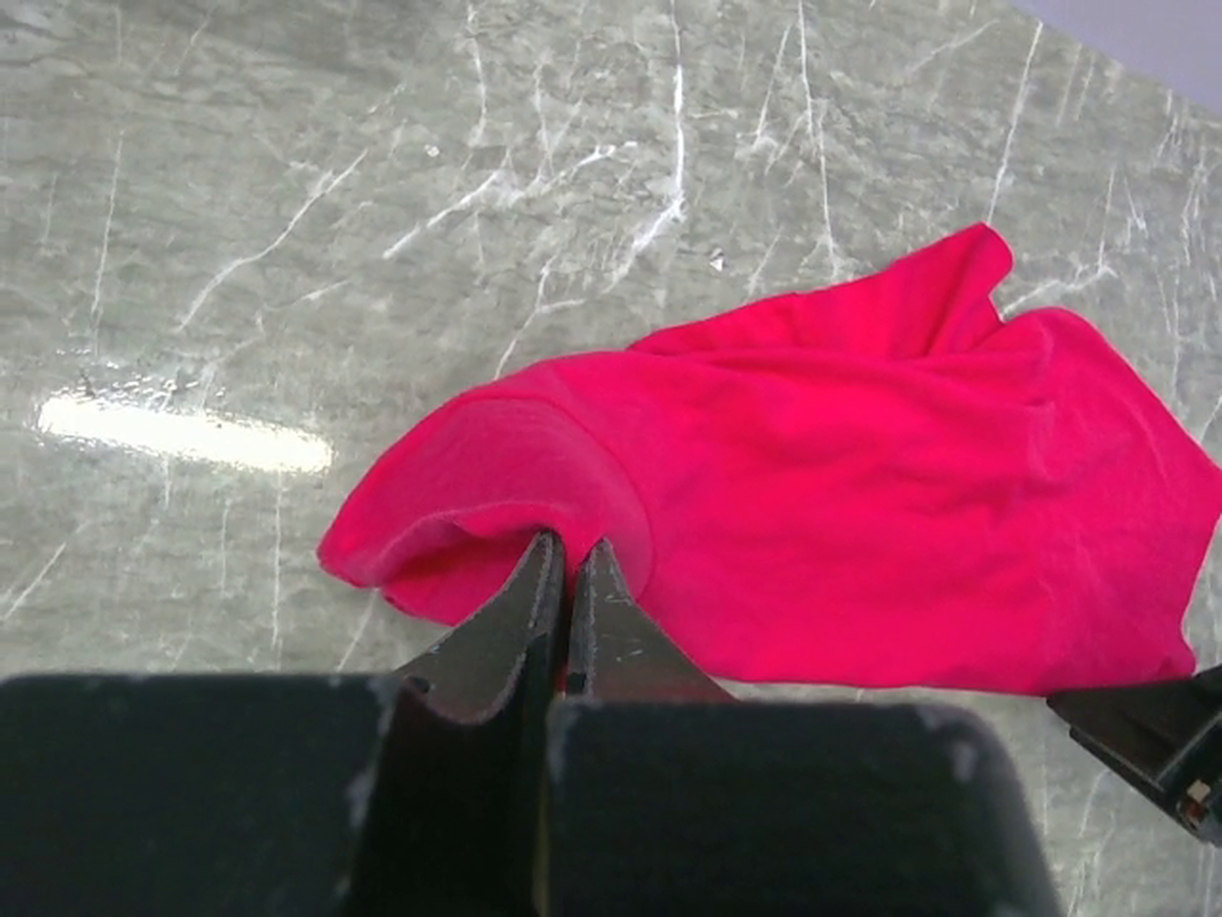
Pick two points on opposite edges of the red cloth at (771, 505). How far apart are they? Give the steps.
Real span: about 22.9 cm
Endpoints: (764, 678), (781, 296)
Apparent span = sqrt((781 - 764)^2 + (678 - 296)^2) = 382 px
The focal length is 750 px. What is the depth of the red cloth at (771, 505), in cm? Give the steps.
Depth = focal length * real span / apparent span = 750 * 22.9 / 382 = 45.0 cm
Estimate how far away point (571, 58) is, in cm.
43.6
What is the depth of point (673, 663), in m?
0.08
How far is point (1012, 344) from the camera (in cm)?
51.9
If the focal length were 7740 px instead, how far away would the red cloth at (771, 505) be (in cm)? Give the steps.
Depth = focal length * real span / apparent span = 7740 * 22.9 / 382 = 464.0 cm
